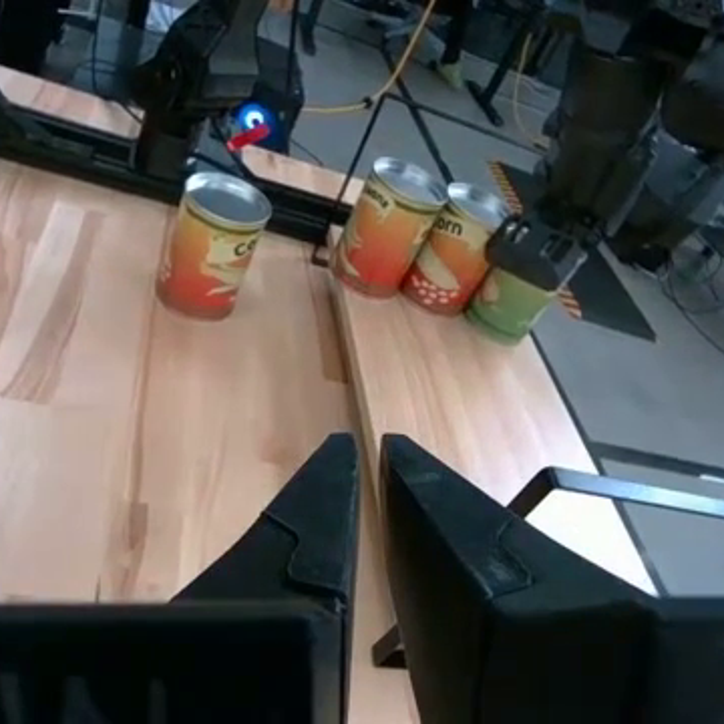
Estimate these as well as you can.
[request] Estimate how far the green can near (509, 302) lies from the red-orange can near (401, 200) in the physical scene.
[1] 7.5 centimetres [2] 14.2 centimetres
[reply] 2
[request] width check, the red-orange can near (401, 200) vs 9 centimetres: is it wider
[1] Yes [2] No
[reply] 2
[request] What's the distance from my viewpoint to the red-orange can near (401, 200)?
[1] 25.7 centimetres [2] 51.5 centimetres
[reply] 2
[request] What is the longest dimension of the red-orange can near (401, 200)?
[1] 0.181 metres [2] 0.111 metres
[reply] 2
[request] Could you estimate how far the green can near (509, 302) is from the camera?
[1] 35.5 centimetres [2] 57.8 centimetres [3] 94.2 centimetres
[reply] 2
